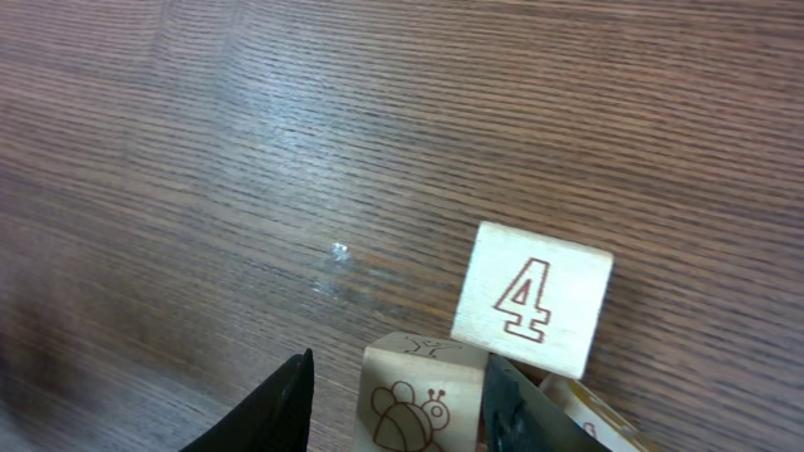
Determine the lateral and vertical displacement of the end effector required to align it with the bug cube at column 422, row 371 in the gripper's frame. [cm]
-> 0.6 cm right / 0.0 cm up
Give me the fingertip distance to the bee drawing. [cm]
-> 1.2 cm
